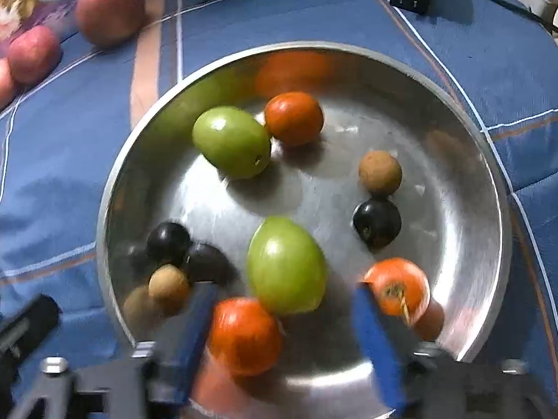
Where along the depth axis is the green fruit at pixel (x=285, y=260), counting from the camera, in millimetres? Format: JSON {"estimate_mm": 138}
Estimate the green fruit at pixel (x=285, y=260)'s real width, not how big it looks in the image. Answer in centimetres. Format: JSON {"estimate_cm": 3.7}
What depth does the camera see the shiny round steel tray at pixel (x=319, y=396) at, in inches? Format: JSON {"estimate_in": 5.5}
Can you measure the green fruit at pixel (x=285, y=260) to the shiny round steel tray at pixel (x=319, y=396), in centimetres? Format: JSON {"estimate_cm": 7.5}
